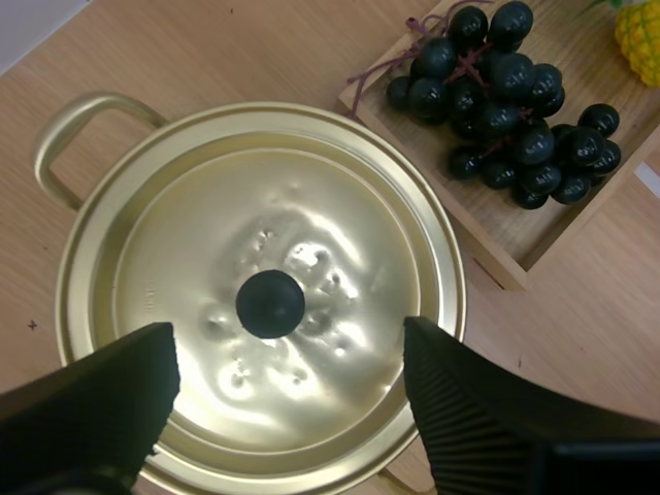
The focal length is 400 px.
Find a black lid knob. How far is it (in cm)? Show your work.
Position in the image: (271, 298)
Edges: (236, 304), (304, 304)
Apparent span = 304 − 236 = 68 px
True span ≈ 2.5 cm
Distance from the camera = focal length × true span / apparent span = 400 × 2.5 / 68 = 14.7 cm
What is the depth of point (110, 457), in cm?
8.4
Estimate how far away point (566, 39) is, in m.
0.270
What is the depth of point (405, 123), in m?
0.251
